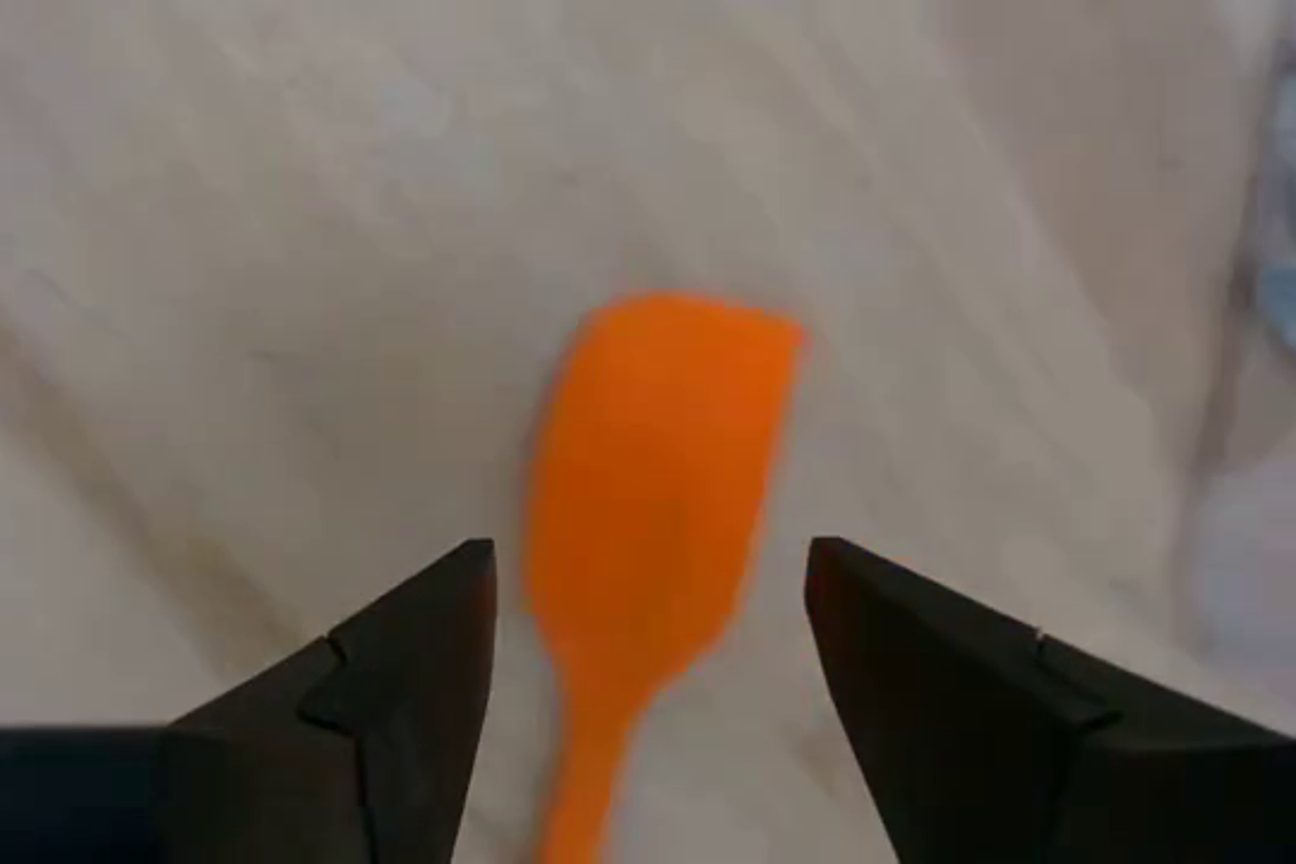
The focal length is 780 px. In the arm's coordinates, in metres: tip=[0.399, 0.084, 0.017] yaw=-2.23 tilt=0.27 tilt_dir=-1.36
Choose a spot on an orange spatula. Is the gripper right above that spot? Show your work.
Orange spatula: pixel (649, 481)
Spot straight below the gripper: (617, 529)
Gap right in the picture ≈ 0.005 m
Gap up in the picture ≈ 0.008 m
Picture right, in the arm's axes = (cos(yaw), sin(yaw)) = (cos(-2.23), sin(-2.23)) = (-0.612, -0.790)
Picture up, in the arm's axes = (-sin(yaw), cos(yaw)) = (0.790, -0.612)
Move = gap right · picture right + gap up · picture up = 0.005 · (-0.612, -0.790) + 0.008 · (0.790, -0.612) = (0.003, -0.009) m
New position = tip + move = (0.399, 0.084) + (0.003, -0.009) = (0.402, 0.075) m
Distance to move = √(0.003² + (-0.009)²) = 0.009 m
Lined up (within 0.02 m)? 0.009 < 0.02, so yes
